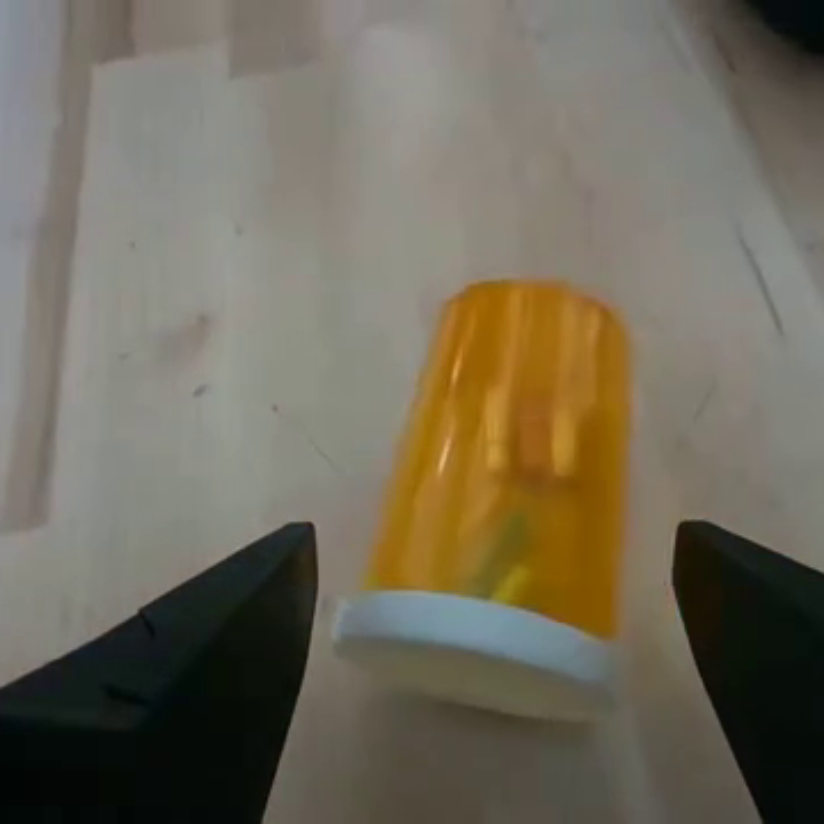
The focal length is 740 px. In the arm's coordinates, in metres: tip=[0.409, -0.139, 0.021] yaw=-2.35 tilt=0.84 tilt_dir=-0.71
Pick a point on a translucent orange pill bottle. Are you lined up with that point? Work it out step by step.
Translucent orange pill bottle: pixel (502, 481)
Spot straight below the gripper: (502, 548)
Gap right in the image ≈ 0.000 m
Gap up in the image ≈ 0.007 m
Image right, in the arm's axes = (cos(yaw), sin(yaw)) = (cos(-2.35), sin(-2.35)) = (-0.703, -0.711)
Image up, in the arm's axes = (-sin(yaw), cos(yaw)) = (0.711, -0.703)
Move = gap right × image right + gap up × image up = 0.000 × (-0.703, -0.711) + 0.007 × (0.711, -0.703) = (0.005, -0.005) m
New position = tip + move = (0.409, -0.139) + (0.005, -0.005) = (0.414, -0.144) m
Distance to move = √(0.005² + (-0.005)²) = 0.007 m
Lined up (within 0.02 m)? 0.007 < 0.02, so yes
